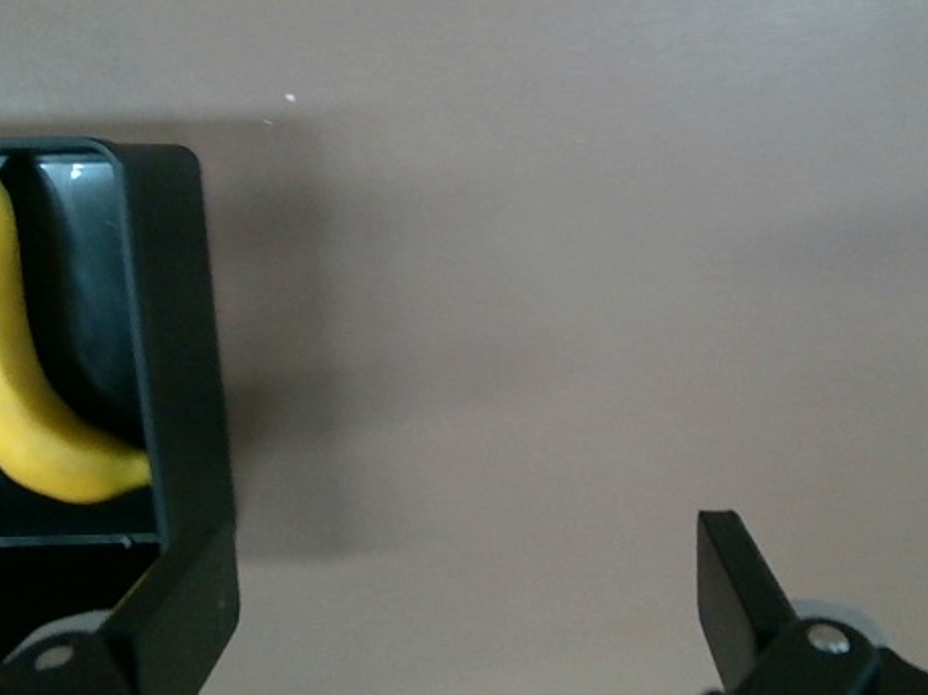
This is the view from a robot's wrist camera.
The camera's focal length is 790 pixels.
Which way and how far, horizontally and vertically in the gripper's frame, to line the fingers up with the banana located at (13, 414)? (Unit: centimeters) Left: 23.2 centimeters; down: 4.7 centimeters
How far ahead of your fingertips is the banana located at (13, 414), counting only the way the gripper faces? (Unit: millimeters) 211 millimeters
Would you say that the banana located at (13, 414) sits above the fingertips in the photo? Yes
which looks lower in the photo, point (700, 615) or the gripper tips Point (700, 615)
